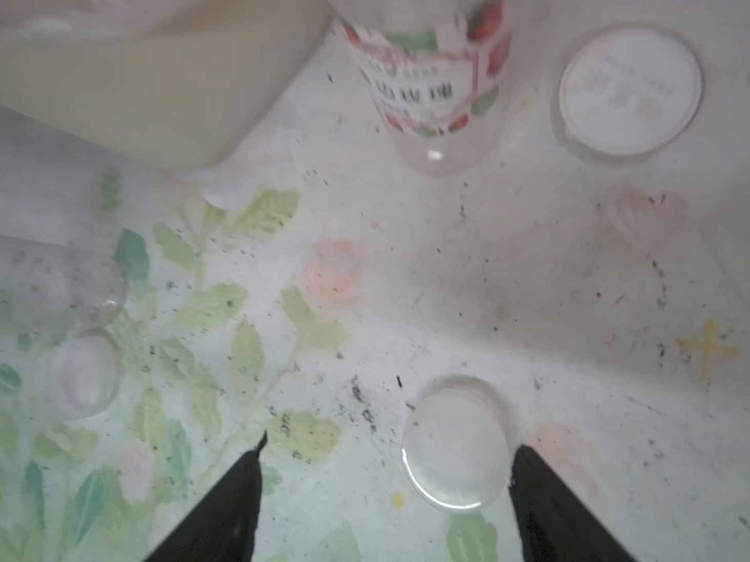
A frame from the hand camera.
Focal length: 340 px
- Along the line the hand is pointing, how far ahead of the fingertips does the white lid near x=630, y=90 lie in centimeters? No need to be exact. Say it as you would aloud.
- Thirteen centimetres
- The white lid near x=630, y=90 is the target. How far do I shift sideways and vertically to align in centimeters? No need to be exact. Say it as you would aloud.
- Twelve centimetres to the right and nine centimetres up
